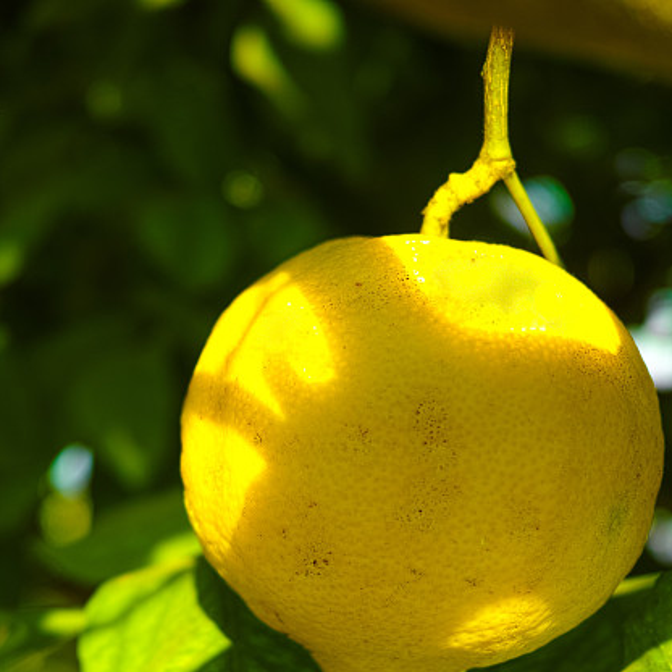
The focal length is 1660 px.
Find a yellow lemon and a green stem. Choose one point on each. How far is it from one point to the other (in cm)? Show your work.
Yellow lemon: at (419, 459), depth ≈ 24.2 cm
Green stem: at (490, 155), depth ≈ 24.5 cm
Offset across the image ≈ 4.6 cm
Depth offset = 24.5 − 24.2 = 0.3 cm
Straight-line distance = √(offset across the image² + depth offset²) = √(4.6² + 0.3²) = 4.6 cm
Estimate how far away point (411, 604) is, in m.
0.25
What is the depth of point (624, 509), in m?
0.25
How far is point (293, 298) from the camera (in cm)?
25.7
